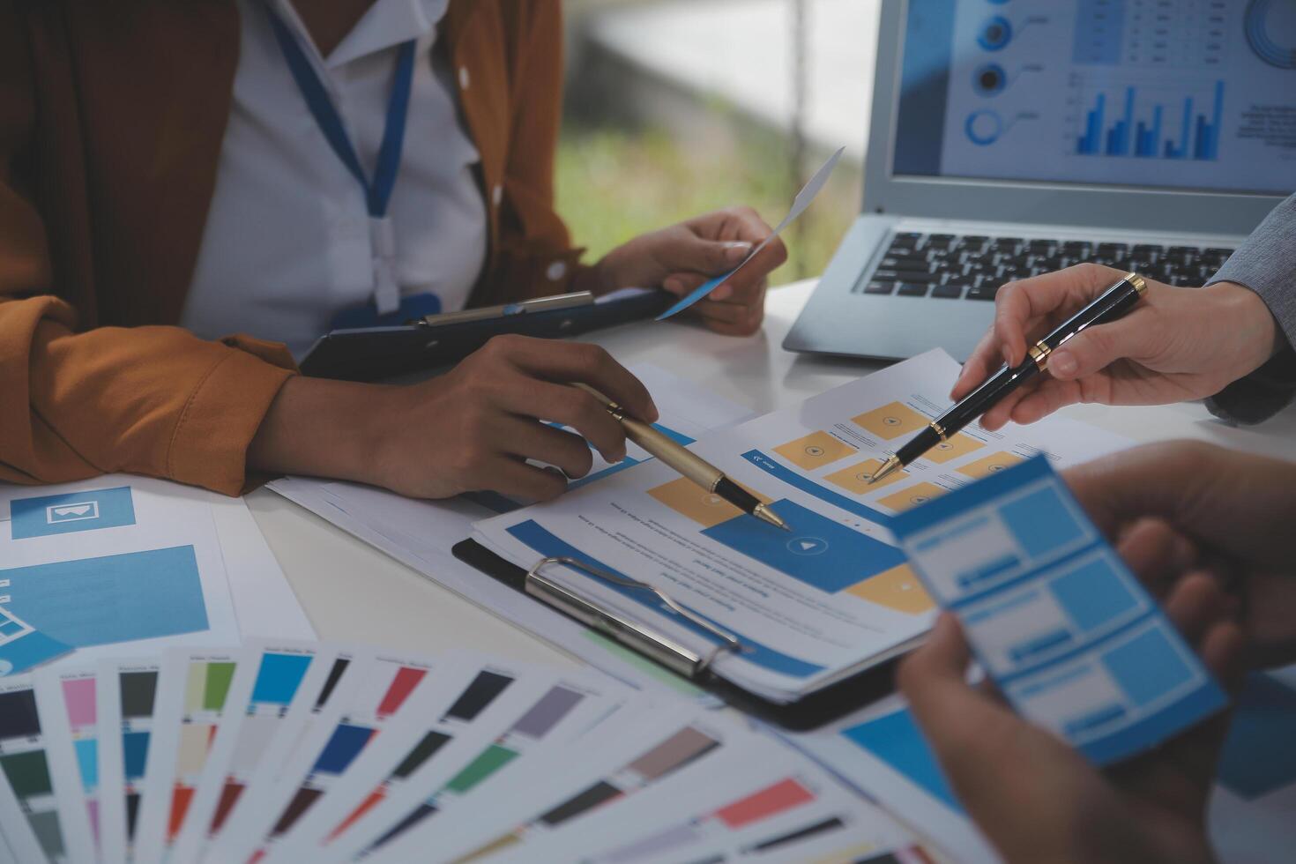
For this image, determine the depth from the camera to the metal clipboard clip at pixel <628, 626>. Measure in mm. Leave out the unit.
694

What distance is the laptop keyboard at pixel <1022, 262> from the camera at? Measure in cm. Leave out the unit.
106.6

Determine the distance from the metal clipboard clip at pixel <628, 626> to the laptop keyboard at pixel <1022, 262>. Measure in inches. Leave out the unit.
19.0

